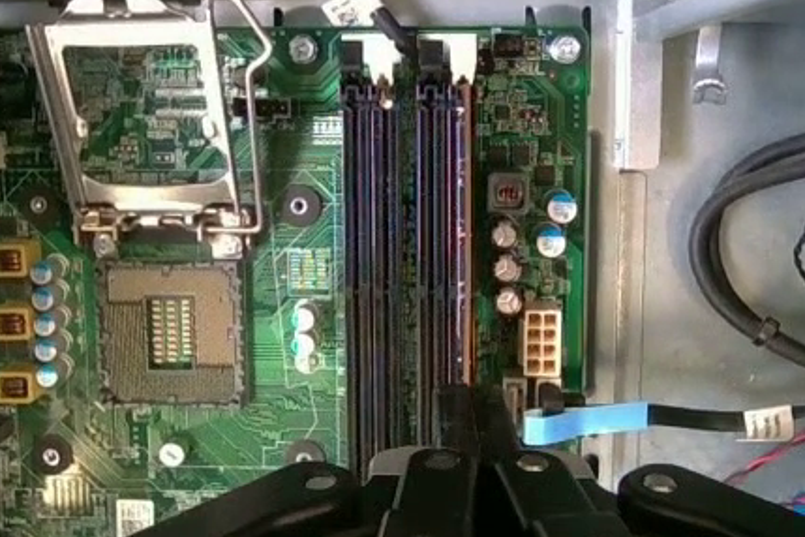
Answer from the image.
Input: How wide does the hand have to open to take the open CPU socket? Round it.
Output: about 0.04 m
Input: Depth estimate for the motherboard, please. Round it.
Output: about 0.21 m
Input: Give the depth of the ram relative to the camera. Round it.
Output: about 0.19 m
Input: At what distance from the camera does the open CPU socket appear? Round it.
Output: about 0.21 m
